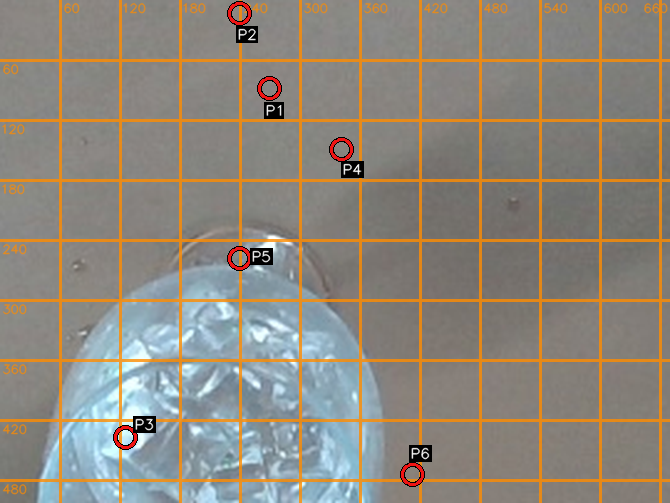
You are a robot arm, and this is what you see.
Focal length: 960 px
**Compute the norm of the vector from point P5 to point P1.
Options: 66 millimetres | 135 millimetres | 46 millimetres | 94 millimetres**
66 millimetres

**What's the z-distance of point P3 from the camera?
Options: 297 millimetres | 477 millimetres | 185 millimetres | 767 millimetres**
185 millimetres

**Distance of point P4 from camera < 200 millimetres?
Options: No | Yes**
No

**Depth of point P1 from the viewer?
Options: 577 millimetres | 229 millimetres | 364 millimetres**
364 millimetres

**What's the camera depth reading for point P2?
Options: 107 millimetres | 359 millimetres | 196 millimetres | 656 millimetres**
359 millimetres

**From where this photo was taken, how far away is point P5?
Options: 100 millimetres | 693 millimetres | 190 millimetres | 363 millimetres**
363 millimetres

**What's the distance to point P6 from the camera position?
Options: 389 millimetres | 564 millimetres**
389 millimetres

